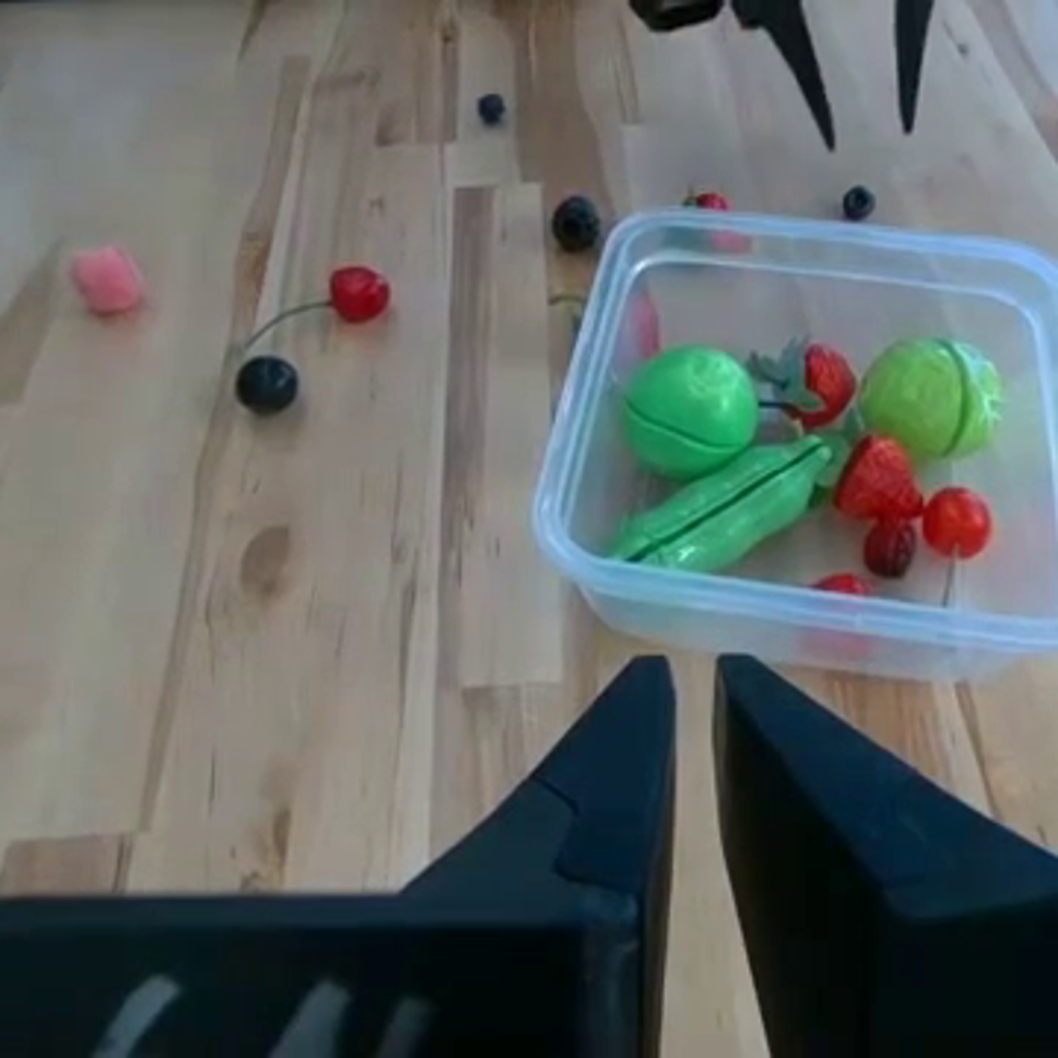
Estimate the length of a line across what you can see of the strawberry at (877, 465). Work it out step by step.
True span ≈ 3.1 cm
Edges: (877, 436), (877, 515)
Span in the image = 515 - 436 = 79 px
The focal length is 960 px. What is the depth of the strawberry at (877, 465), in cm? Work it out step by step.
Distance from the camera = focal length × true span / span in the image = 960 × 3.1 / 79 = 37.7 cm
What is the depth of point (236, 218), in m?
0.479
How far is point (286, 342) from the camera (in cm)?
42.7
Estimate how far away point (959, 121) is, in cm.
55.1
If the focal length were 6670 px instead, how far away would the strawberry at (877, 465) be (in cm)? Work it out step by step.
Distance from the camera = focal length × true span / span in the image = 6670 × 3.1 / 79 = 261.7 cm
